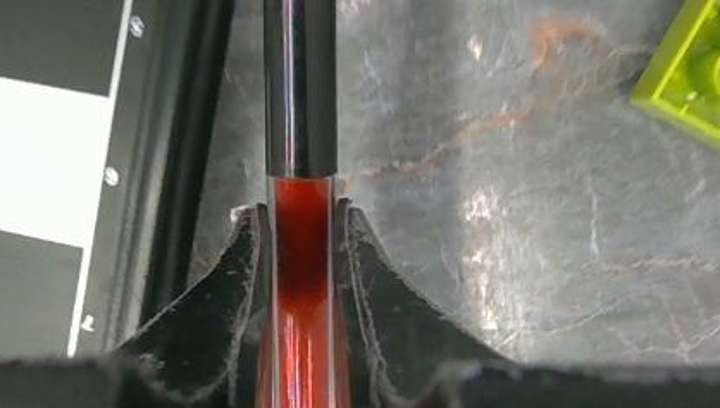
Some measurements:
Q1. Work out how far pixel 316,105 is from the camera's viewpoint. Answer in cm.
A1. Pixel 316,105 is at a depth of 14.2 cm.

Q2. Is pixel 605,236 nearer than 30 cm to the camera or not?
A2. Yep.

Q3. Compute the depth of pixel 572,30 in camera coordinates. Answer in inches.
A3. The estimated depth of pixel 572,30 from the camera is 7.7 in.

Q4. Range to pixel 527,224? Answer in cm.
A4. The distance between the lens and pixel 527,224 is 20.3 cm.

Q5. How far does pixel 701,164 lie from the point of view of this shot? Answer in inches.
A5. The depth of pixel 701,164 is 7.8 in.

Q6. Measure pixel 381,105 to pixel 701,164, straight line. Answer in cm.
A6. The segment joining pixel 381,105 and pixel 701,164 has a length of 8.5 cm.

